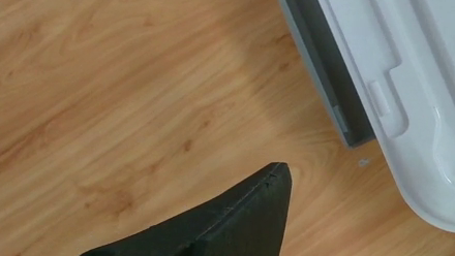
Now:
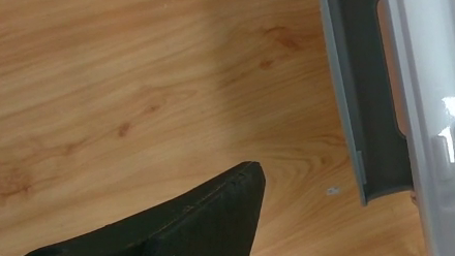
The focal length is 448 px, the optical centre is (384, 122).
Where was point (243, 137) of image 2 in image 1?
[280, 131]
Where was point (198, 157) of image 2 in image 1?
[247, 155]
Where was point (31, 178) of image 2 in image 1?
[132, 196]
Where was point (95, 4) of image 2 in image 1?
[147, 53]
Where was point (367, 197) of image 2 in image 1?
[349, 146]
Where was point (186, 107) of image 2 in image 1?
[230, 117]
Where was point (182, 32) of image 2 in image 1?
[214, 58]
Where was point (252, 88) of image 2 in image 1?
[278, 89]
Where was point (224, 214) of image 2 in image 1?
on the gripper
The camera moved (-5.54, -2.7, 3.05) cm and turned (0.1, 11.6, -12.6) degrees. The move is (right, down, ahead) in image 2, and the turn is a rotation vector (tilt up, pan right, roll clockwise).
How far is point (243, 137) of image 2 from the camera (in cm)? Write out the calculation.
In image 1: (280, 131)
Lens distortion: small
Without the rotation = (280, 131) rotated by (-0.1, -11.6, 12.6) degrees = (180, 97)
Parallax in x = 180 - 243 = -63 px
Pixels from centre = 180 - 384 = -204 px
Depth = (focal length · move right - pixels from centre · move ahead) / parallax = (448 · (-5.54) - (-204) · 3.05) / (-63) = (-2481.92 - (-622.2)) / (-63) = -1859.72 / (-63) = 29.5 cm
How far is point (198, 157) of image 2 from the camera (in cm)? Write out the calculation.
In image 1: (247, 155)
Lens distortion: small
Without the rotation = (247, 155) rotated by (-0.1, -11.6, 12.6) degrees = (136, 115)
Parallax in x = 136 - 198 = -62 px
Pixels from centre = 136 - 384 = -248 px
Depth = (focal length · move right - pixels from centre · move ahead) / parallax = (448 · (-5.54) - (-248) · 3.05) / (-62) = (-2481.92 - (-756.4)) / (-62) = -1725.52 / (-62) = 27.8 cm
